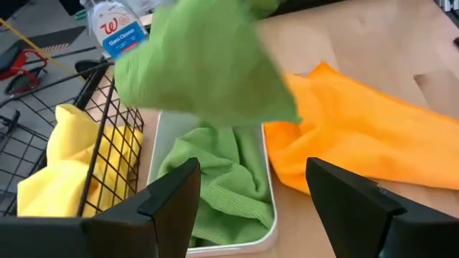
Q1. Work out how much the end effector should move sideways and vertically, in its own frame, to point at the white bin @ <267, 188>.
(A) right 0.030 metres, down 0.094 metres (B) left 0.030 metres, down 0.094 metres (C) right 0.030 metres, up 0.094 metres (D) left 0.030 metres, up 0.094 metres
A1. (A) right 0.030 metres, down 0.094 metres

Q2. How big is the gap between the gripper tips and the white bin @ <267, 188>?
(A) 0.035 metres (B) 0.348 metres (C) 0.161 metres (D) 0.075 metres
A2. (C) 0.161 metres

